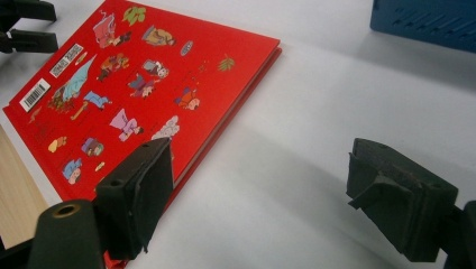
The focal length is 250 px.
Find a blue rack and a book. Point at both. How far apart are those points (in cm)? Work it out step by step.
Blue rack: pixel (437, 21), depth ≈ 12.4 cm
Book: pixel (150, 76), depth ≈ 19.5 cm
Difference in the image plane ≈ 17.2 cm
Depth difference = 19.5 - 12.4 = 7.1 cm
Distance = √(difference in the image plane² + depth difference²) = √(17.2² + 7.1²) = 18.6 cm
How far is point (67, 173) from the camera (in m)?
0.183
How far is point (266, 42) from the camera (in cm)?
16.7
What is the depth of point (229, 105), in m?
0.155
